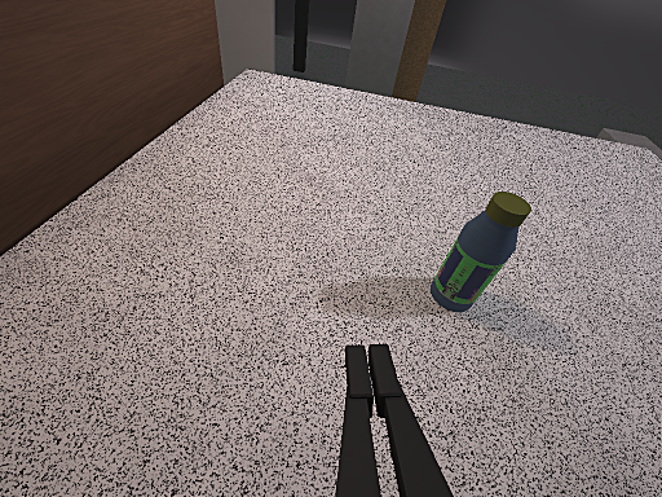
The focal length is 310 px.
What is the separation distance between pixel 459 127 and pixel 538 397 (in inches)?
21.56

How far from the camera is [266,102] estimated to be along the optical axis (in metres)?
0.62

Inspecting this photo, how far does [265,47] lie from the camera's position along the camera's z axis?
64.18 inches

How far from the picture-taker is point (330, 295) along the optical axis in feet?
1.04

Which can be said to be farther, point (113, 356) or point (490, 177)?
point (490, 177)

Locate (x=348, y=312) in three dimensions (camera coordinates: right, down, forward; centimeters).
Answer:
(1.7, 6.2, 30.5)

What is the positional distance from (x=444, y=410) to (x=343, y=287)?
13.9 cm

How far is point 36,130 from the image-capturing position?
0.38 meters

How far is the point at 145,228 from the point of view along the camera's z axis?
34.9 centimetres

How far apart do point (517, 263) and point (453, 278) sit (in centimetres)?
14.2

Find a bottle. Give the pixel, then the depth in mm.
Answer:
(480, 253), 264 mm

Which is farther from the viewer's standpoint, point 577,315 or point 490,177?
point 490,177

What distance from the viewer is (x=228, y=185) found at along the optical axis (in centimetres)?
42.1

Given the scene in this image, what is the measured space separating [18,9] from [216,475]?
1.602 feet

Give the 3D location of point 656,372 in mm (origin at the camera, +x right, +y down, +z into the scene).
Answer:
(310, 118, 300)

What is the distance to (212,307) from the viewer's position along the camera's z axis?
0.29 metres

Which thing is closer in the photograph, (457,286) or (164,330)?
(164,330)

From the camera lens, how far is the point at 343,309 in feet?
1.00
